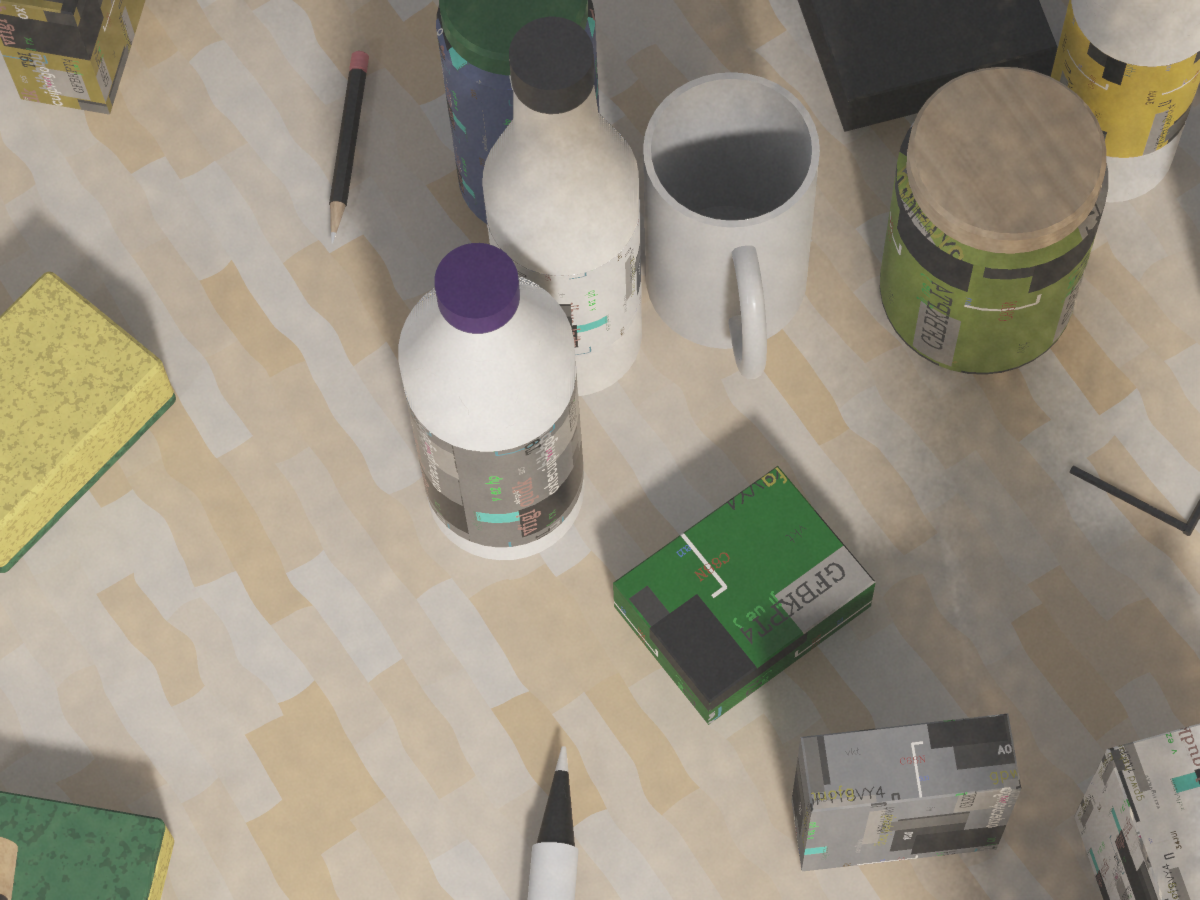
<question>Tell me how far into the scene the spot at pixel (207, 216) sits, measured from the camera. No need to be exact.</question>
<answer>I'd estimate 1.24 metres.</answer>
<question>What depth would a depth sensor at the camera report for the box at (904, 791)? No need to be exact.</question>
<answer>1.04 metres from the camera.</answer>
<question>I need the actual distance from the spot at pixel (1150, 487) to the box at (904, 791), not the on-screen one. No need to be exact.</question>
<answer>0.21 metres</answer>
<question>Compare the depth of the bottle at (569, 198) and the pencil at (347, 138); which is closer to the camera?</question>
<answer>Closer: the bottle</answer>
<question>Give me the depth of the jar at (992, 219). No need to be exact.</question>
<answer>I'd say 1.09 metres.</answer>
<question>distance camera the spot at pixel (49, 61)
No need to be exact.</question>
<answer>The camera is 1.22 metres from the spot at pixel (49, 61).</answer>
